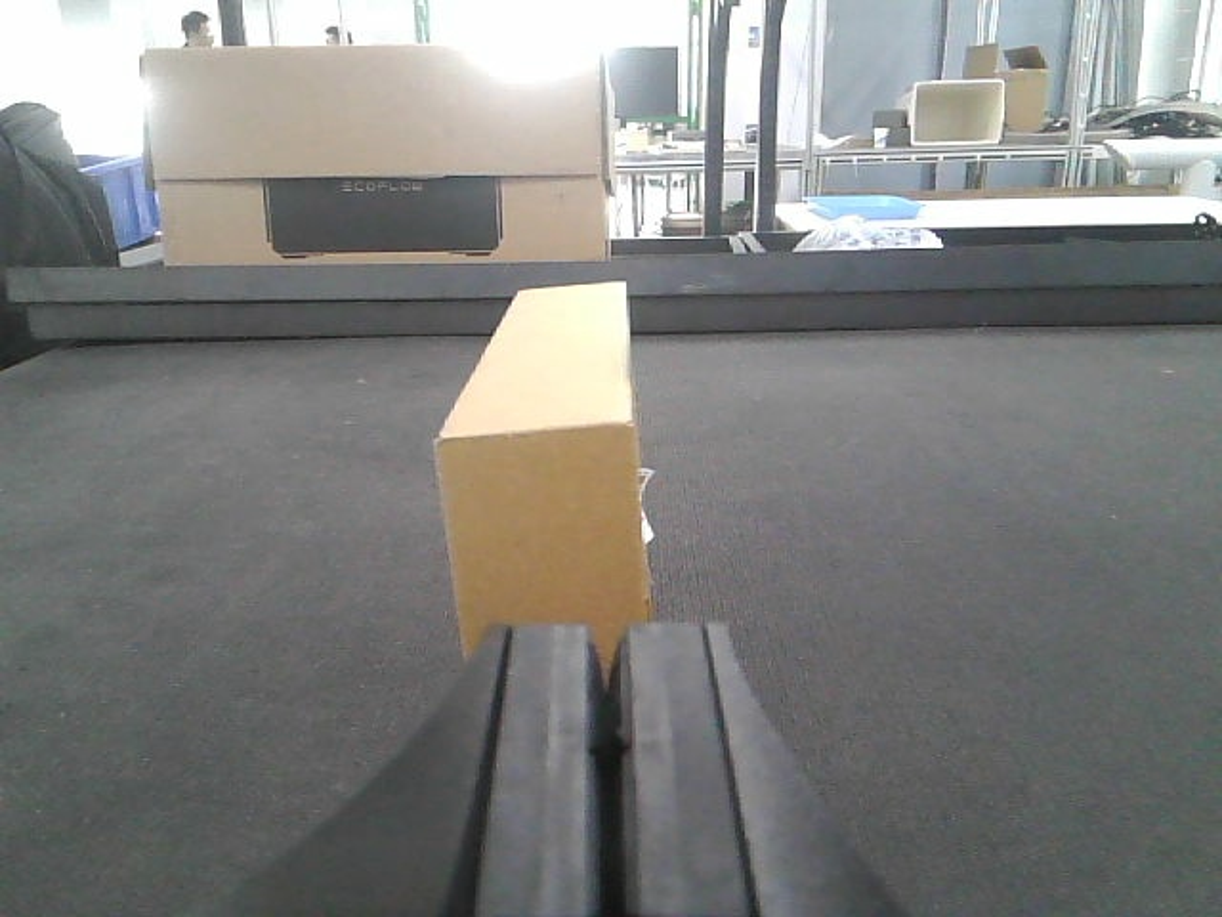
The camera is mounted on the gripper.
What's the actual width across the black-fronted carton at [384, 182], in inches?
My estimate is 8.5 in.
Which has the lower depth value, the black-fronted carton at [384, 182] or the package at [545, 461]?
The package is closest.
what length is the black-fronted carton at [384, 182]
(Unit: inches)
I'd put the black-fronted carton at [384, 182] at 18.7 in.
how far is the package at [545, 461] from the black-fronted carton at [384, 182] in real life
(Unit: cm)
~82.1 cm
